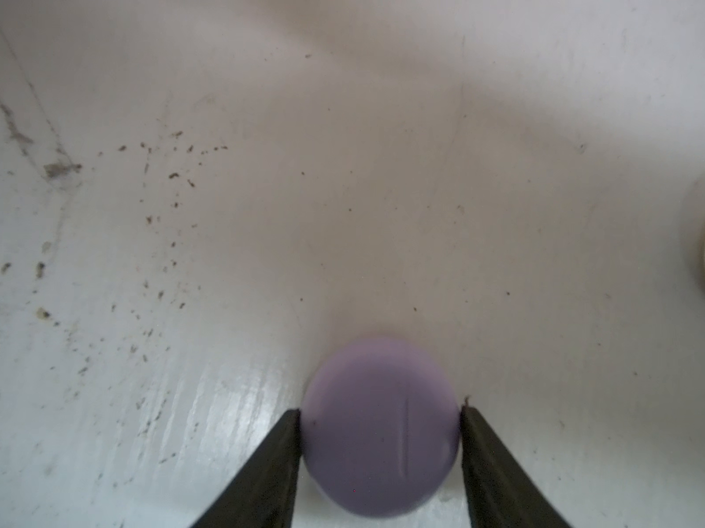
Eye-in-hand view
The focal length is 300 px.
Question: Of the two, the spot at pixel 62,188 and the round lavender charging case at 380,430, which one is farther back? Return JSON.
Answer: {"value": "spot at pixel 62,188"}

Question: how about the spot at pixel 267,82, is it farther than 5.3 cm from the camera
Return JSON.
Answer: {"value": true}

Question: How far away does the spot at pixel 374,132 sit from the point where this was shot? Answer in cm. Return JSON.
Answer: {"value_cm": 10.6}

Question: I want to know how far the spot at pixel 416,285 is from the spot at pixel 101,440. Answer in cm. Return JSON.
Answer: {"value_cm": 11.4}

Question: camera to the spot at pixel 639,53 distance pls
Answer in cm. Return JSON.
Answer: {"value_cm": 10.5}

